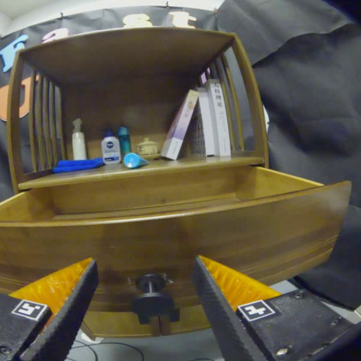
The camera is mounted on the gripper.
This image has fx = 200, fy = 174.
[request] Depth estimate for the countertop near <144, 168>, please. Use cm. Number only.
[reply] 35.5
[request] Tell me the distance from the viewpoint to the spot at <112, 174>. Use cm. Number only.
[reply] 33.8
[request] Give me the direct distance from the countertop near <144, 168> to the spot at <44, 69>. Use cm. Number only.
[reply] 47.3
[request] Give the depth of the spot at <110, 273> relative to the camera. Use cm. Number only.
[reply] 14.6
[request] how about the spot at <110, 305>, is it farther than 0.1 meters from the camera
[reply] Yes.
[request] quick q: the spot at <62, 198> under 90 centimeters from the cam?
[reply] Yes.
